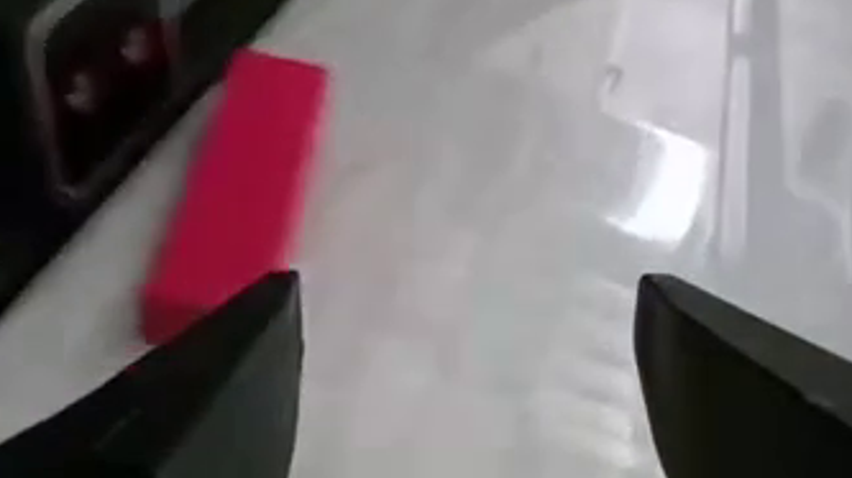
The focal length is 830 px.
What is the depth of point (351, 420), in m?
0.159
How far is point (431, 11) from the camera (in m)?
0.258
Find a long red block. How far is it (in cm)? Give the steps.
Pixel: (234, 221)
Endpoints: (186, 185), (296, 228)
Span in pixels = sqrt((296 - 186)**2 + (228 - 185)**2) = 118 px
Physical span ~ 2.4 cm
Distance from the camera = focal length * physical span / span in pixels = 830 * 2.4 / 118 = 16.9 cm
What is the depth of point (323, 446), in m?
0.155
